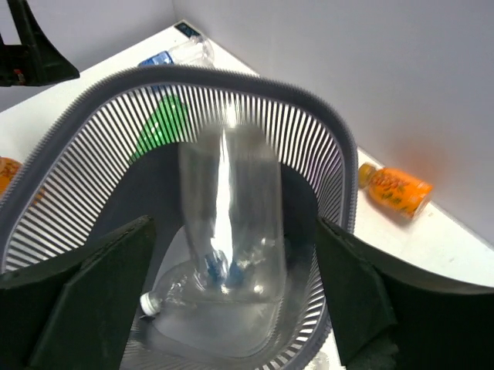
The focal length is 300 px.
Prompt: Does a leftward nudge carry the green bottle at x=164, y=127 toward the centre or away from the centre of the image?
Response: Away from the centre.

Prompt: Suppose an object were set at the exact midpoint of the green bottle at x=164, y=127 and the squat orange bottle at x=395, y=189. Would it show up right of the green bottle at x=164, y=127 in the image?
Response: Yes.

